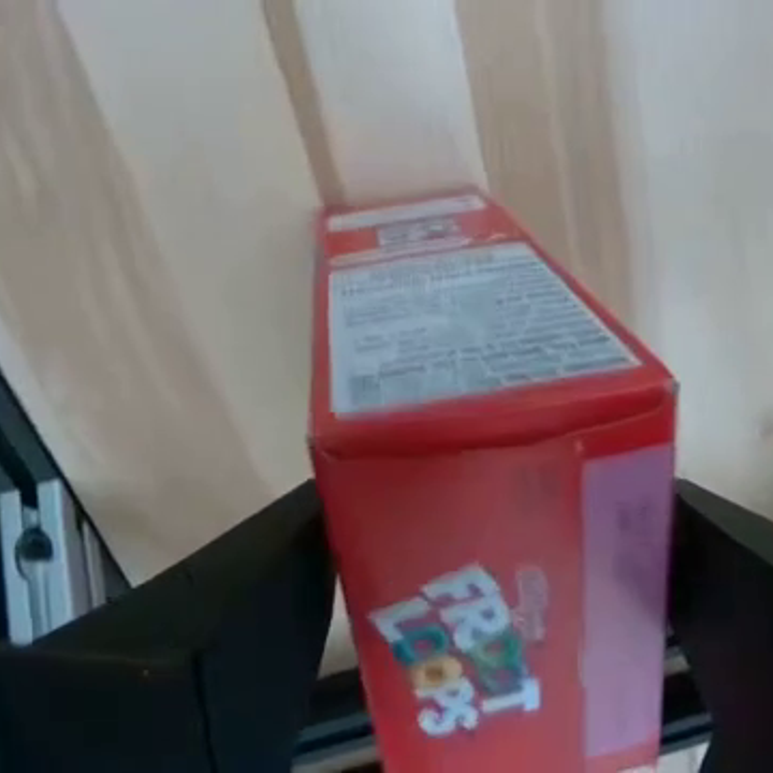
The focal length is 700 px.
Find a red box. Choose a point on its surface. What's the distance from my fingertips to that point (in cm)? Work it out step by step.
Where the fingertips would meet: at (501, 508), depth ≈ 10.9 cm
Red box: at (482, 494), depth ≈ 7.9 cm
Forward = object depth - fingertip depth = 7.9 - 10.9 = -3.0 cm
Right of the fingertips ≈ -0.5 cm
Down from the fingertips ≈ -0.7 cm
Distance = sqrt(forward^2 + right^2 + down^2) = sqrt((-3.0)^2 + (-0.5)^2 + (-0.7)^2) = 3.1 cm
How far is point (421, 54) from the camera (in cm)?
16.5
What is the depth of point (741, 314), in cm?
21.3
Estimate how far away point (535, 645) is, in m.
0.089
